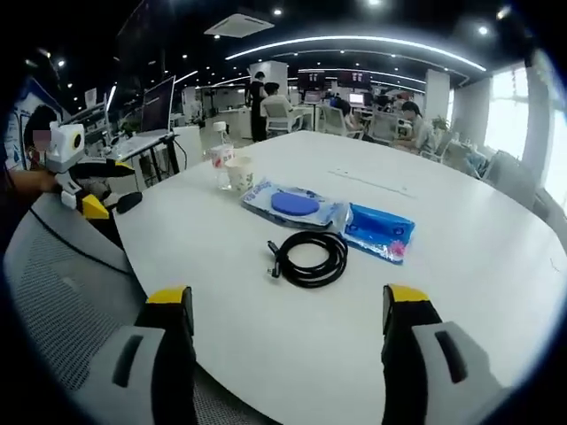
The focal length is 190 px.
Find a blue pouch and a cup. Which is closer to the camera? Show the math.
Blue pouch: pixel (376, 232), depth ≈ 30.3 cm
Cup: pixel (239, 167), depth ≈ 40.3 cm
Depths: 30.3 < 40.3
Closer to the camera: blue pouch
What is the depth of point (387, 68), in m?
3.62
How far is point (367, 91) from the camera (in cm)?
247.0
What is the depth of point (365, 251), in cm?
28.9
